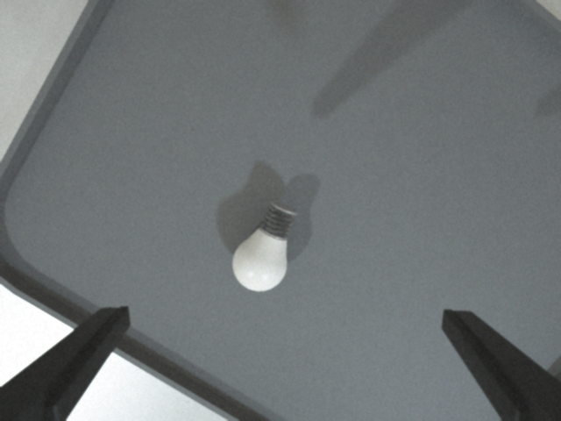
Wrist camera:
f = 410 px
How close are the fingertips to the point at (389, 233), distance-wise? No need to be exact. Spell it out.
ten centimetres
In the wrist view, how should the gripper be shifted to sit in line with the tray located at (324, 133)? No need to be exact. Spell it out.
two centimetres to the right; four centimetres up
How far would my fingertips travel in a straight line to get to the bulb located at (266, 250)? No need to be exact. Spell it out.
seven centimetres
To aim at the point at (485, 211), where should the TCP go, across and up or down? No need to be exact. Spell it out.
ten centimetres to the right; one centimetre up
Is the gripper's aim off the point at (181, 89) by no more than 4 centimetres? Reply YES or NO.
NO
Along the approach direction, how far is the tray located at (324, 133) past the fingertips? No need to be exact. Spell it out.
nine centimetres
how far forward must the claw go to be level with the point at (485, 211)
No need to be exact. Spell it out.
nine centimetres
